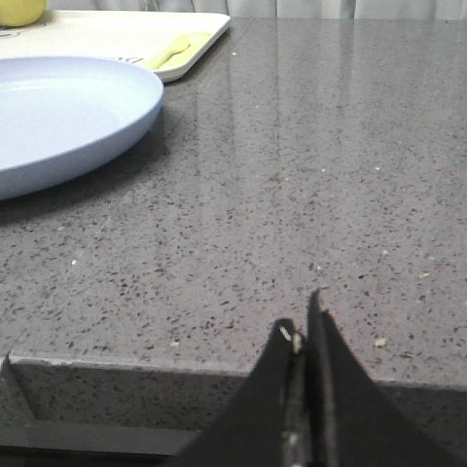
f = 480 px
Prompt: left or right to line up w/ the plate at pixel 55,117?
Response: left

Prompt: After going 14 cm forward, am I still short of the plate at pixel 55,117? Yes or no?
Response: Yes

